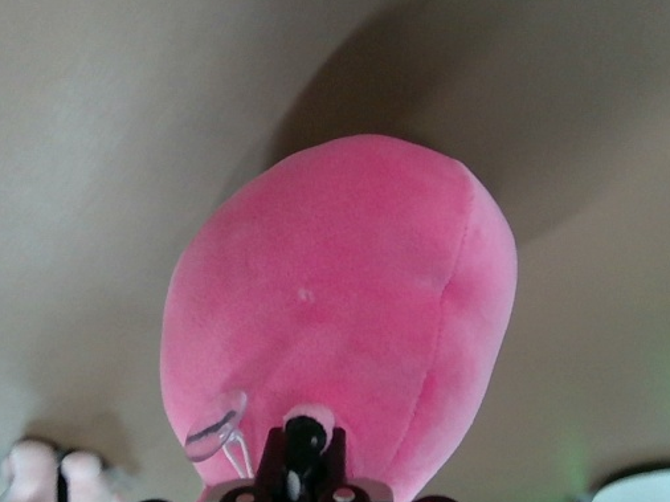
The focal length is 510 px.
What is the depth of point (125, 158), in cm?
28.6
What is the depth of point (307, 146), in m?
0.273
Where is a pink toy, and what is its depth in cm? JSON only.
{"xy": [342, 298], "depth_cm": 17.1}
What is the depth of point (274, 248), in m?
0.182
